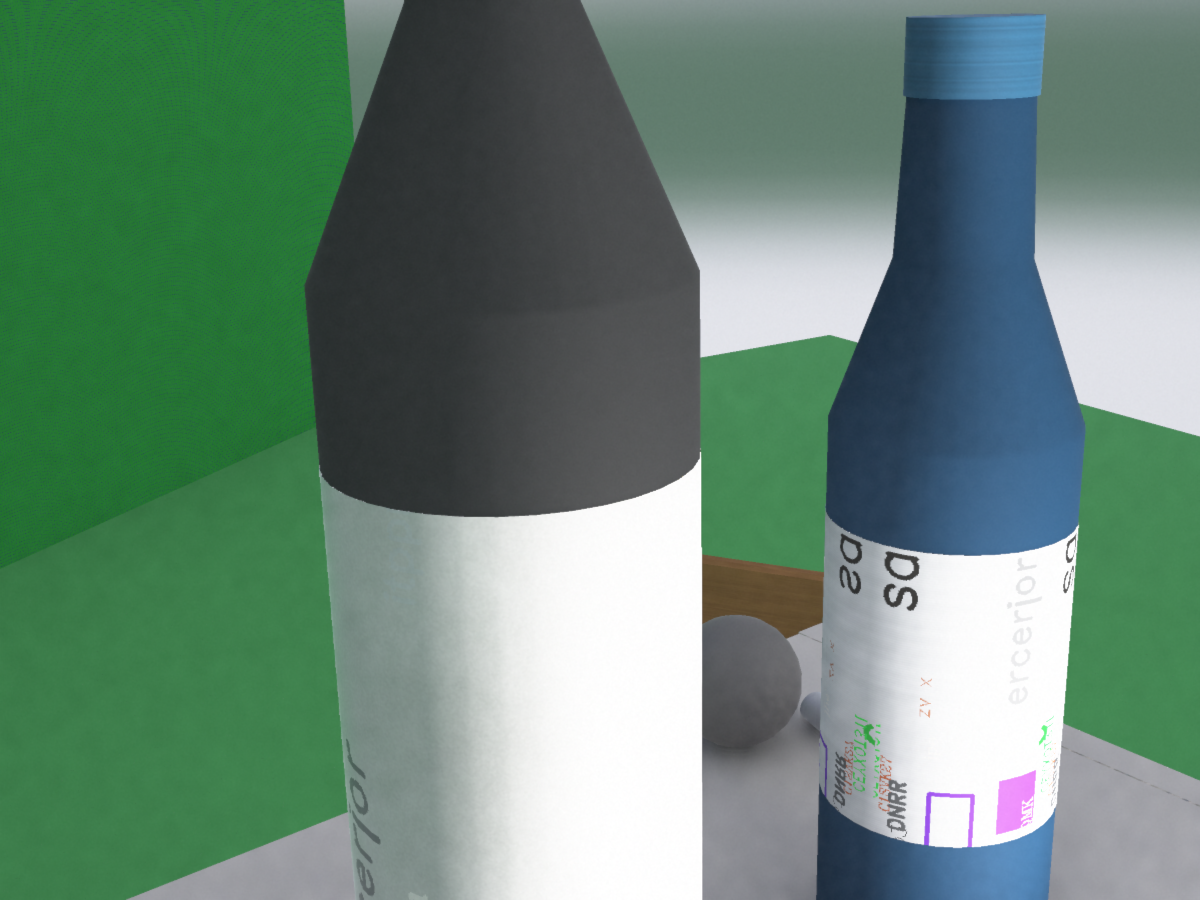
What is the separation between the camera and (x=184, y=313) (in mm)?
4770

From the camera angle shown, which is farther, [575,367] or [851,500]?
[851,500]

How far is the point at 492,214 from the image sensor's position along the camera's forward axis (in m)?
0.249

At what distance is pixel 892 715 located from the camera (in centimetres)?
34.7

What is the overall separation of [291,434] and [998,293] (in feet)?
17.003

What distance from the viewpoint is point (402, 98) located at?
257mm

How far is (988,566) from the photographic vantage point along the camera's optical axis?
13.00 inches

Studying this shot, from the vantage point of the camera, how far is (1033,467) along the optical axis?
32.6 cm

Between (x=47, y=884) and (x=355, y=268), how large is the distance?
2.733 meters

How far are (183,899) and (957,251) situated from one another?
271 millimetres

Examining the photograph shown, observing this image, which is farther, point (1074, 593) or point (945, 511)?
point (1074, 593)

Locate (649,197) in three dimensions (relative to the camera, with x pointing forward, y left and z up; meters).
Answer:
(0.266, -0.009, 0.046)

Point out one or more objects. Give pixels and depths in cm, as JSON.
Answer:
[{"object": "ball", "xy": [746, 681], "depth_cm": 45.9}]

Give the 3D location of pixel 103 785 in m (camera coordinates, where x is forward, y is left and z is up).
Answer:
(3.012, 1.020, -0.689)

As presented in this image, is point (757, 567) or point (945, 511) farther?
point (757, 567)

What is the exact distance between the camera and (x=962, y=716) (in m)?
0.341

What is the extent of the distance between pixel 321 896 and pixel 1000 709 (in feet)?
0.635

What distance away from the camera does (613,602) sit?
10.60 inches
